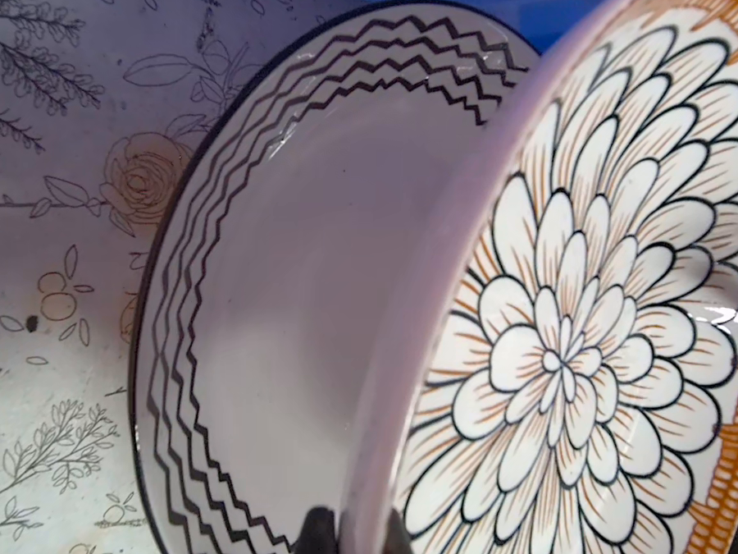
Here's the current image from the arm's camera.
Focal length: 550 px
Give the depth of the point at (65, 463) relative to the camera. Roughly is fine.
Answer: Approximately 16cm.
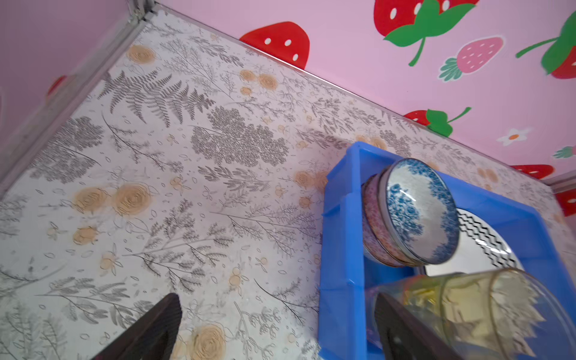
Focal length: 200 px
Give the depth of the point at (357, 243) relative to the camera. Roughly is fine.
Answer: Approximately 21cm.
